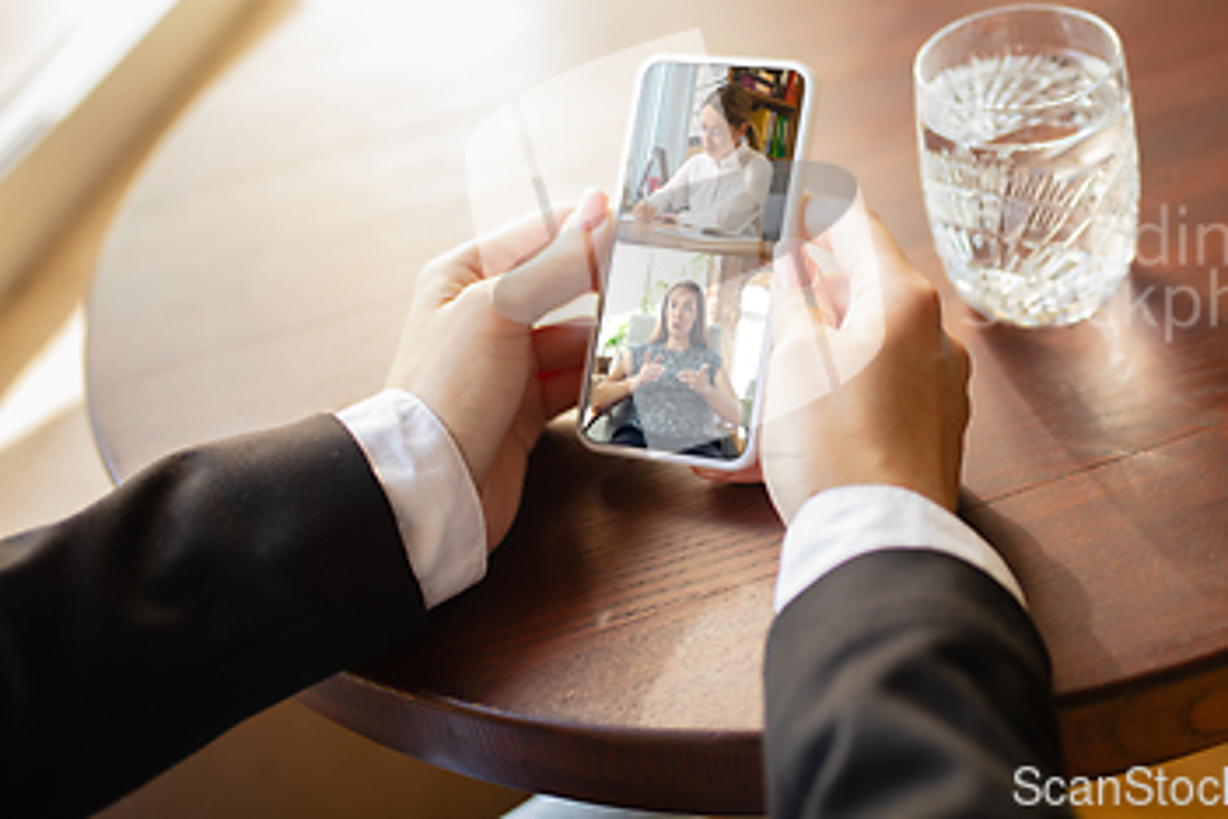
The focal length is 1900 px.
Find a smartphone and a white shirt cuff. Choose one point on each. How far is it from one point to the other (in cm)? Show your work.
Smartphone: at (697, 260), depth ≈ 64.2 cm
White shirt cuff: at (876, 533), depth ≈ 57.5 cm
Gap in the image plane ≈ 10.2 cm
Depth gap = 64.2 − 57.5 = 6.7 cm
Straight-line distance = √(gap in the image plane² + depth gap²) = √(10.2² + 6.7²) = 12.2 cm
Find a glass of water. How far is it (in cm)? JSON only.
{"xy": [1030, 162], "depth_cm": 66.0}
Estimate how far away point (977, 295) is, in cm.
69.8
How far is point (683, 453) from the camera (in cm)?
63.0
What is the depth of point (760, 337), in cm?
63.0
